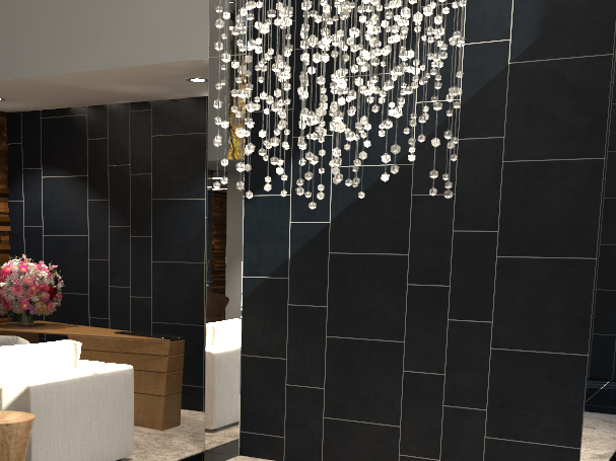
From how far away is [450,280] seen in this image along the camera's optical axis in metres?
5.56

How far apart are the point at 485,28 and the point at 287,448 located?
2.95 metres

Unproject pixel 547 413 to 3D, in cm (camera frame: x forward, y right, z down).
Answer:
(526, 144, 110)

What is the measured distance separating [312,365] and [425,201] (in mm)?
1324

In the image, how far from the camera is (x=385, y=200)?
5762 mm

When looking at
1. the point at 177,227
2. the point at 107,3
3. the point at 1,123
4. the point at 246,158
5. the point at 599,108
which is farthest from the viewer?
the point at 1,123

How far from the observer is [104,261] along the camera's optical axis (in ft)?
27.4

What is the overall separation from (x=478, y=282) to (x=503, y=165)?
699mm

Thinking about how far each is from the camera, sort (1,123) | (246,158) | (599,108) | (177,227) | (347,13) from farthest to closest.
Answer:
1. (1,123)
2. (177,227)
3. (246,158)
4. (599,108)
5. (347,13)

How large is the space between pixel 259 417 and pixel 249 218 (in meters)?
1.41

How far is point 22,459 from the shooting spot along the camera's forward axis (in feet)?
15.6

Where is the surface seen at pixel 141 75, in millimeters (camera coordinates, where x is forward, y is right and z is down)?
(6993, -1288, -1173)

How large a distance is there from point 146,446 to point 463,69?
3405mm

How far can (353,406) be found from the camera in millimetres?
5800

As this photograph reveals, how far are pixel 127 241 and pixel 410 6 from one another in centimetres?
369

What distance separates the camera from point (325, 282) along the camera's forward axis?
5.92m

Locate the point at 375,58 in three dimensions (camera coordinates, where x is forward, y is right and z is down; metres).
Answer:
(4.51, 0.32, -0.82)

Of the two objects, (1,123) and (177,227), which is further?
(1,123)

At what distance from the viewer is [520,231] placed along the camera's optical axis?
539 centimetres

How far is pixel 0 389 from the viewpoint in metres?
5.20

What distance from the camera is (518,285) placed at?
5.38 metres

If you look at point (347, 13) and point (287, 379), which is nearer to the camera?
point (347, 13)

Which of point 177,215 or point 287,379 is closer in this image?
point 287,379
